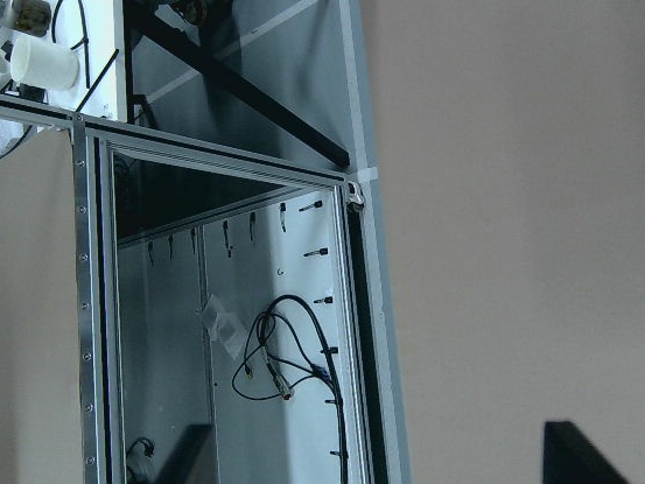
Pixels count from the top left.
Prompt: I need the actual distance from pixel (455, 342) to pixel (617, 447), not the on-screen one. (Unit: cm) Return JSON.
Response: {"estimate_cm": 14.1}

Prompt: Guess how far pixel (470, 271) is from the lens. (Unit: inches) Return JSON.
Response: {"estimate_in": 18.3}

